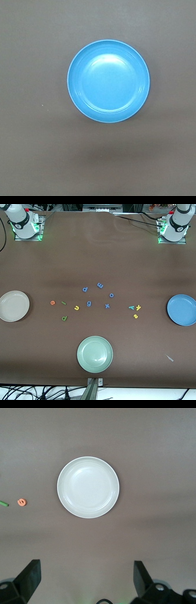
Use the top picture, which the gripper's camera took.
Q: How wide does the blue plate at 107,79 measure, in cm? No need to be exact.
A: Approximately 20 centimetres.
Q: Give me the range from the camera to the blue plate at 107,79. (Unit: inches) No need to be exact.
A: About 22 inches from the camera.
